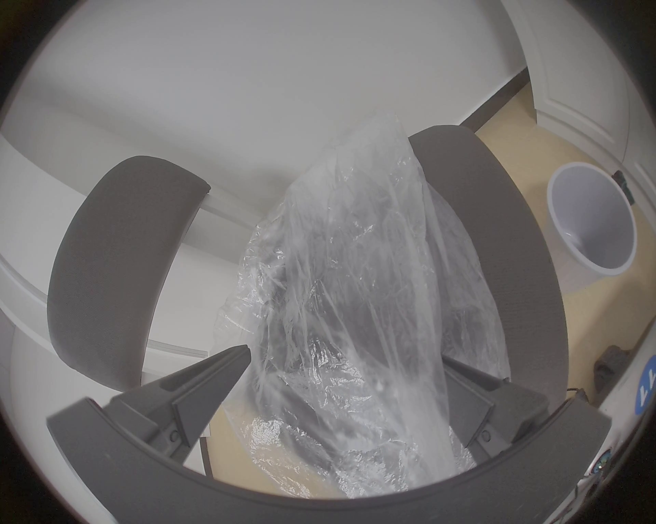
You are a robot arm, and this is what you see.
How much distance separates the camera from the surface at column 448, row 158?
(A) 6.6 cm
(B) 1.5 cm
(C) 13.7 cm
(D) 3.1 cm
C
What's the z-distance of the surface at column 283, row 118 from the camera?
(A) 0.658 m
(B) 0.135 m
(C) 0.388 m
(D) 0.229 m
C
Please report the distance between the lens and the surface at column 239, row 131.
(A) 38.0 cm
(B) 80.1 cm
A
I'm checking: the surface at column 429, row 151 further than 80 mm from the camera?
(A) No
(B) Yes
B
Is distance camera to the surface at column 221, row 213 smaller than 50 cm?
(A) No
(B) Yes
B
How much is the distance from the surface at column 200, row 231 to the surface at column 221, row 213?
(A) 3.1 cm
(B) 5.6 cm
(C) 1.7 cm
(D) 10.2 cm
B
